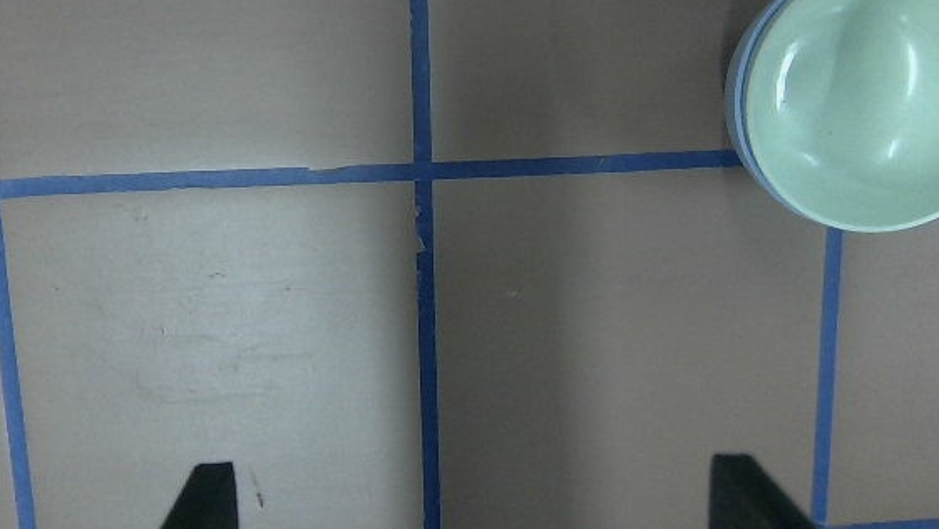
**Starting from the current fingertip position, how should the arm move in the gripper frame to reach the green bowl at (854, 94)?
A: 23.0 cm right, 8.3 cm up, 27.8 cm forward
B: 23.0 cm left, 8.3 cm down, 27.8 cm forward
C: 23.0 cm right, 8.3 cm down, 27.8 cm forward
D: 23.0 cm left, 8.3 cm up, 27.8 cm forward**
A

